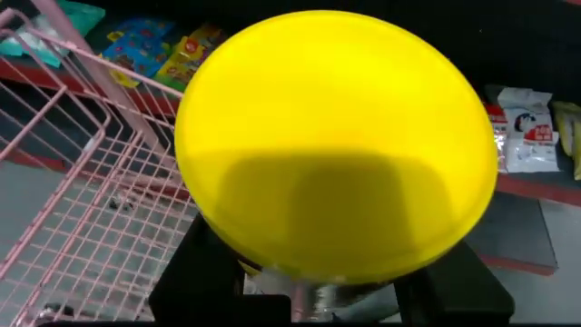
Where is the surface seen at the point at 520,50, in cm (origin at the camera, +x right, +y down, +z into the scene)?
(57.9, -30.9, 75.0)

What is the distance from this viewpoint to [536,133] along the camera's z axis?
0.725 meters

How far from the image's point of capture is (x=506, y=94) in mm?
751

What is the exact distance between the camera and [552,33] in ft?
2.312

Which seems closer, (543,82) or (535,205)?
(543,82)

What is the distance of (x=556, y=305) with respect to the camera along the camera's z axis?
1.097 m

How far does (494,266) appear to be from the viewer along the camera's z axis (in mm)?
1069

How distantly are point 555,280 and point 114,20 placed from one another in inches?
66.94

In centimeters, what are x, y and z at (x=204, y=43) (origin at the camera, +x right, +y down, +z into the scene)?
(-22.2, -32.1, 73.3)

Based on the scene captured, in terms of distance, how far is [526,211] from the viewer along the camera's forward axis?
117.1 centimetres

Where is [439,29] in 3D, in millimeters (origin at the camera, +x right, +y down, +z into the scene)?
(361, -349, 722)

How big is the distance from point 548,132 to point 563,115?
15.5cm

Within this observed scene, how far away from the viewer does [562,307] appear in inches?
43.22

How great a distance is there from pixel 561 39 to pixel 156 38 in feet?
3.236

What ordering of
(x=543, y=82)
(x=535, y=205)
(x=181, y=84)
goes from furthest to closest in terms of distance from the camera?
(x=535, y=205), (x=543, y=82), (x=181, y=84)

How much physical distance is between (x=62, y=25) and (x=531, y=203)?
1518 millimetres

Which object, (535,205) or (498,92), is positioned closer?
(498,92)

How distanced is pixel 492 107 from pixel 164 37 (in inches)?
33.15

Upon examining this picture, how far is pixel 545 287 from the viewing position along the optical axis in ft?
3.658

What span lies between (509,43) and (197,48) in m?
0.778

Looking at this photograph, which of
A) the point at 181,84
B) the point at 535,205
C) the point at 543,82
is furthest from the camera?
the point at 535,205

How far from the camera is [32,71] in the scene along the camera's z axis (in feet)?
2.036
